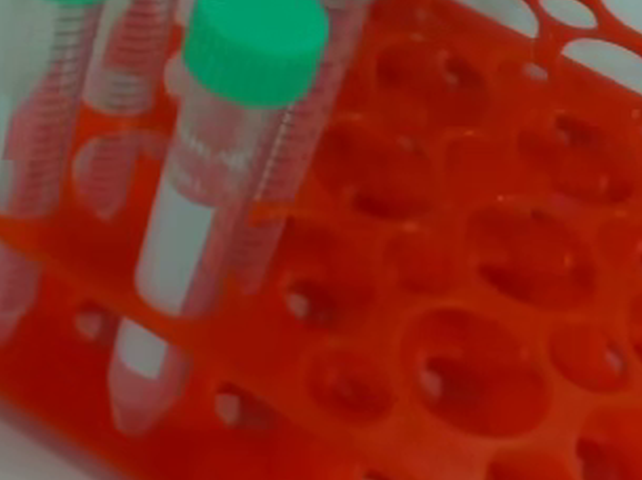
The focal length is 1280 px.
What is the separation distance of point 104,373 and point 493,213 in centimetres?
8.9

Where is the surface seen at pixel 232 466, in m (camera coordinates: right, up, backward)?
(-0.018, -0.045, -0.260)

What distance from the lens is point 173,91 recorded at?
0.27 m

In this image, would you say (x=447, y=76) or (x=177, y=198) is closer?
(x=177, y=198)

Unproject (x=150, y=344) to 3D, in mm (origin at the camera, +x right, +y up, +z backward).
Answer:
(-30, -19, -229)

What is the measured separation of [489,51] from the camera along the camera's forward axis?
314 millimetres

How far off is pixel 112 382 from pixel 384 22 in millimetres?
117

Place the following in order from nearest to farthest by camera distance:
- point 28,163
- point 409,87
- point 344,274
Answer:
point 28,163 < point 344,274 < point 409,87

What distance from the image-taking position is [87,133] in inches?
9.76

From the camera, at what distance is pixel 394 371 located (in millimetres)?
229

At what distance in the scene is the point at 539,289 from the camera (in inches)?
10.91

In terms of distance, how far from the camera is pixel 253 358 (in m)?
0.22

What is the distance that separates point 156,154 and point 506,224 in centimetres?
7.7

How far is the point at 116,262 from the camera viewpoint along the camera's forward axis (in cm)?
22.7

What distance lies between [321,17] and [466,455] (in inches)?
3.15

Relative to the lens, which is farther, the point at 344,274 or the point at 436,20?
the point at 436,20

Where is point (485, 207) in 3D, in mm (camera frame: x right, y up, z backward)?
(34, 7, -274)

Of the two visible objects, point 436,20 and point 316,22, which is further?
point 436,20

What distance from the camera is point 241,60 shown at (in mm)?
180

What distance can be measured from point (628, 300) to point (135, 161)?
0.341 ft

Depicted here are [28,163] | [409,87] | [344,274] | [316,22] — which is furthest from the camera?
[409,87]

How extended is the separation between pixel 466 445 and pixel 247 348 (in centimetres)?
4.0

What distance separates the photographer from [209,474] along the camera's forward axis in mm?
257
